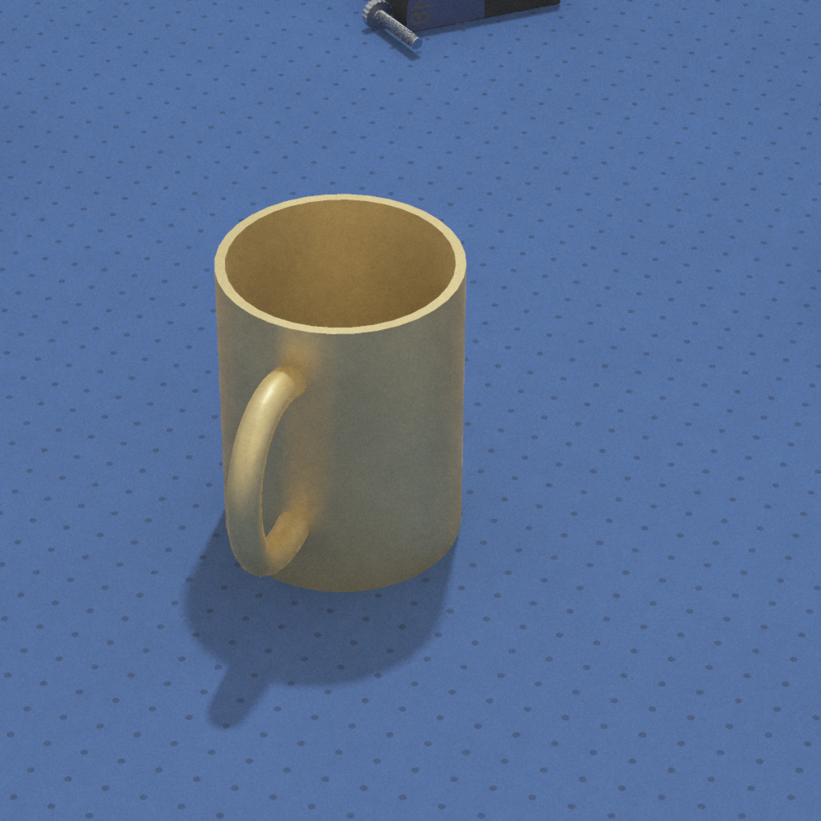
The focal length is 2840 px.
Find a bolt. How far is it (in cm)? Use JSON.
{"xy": [383, 18], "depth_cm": 110.7}
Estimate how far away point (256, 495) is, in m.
0.782
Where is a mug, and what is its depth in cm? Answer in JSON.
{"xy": [341, 390], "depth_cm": 79.7}
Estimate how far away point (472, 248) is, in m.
0.990
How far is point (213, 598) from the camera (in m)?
0.839
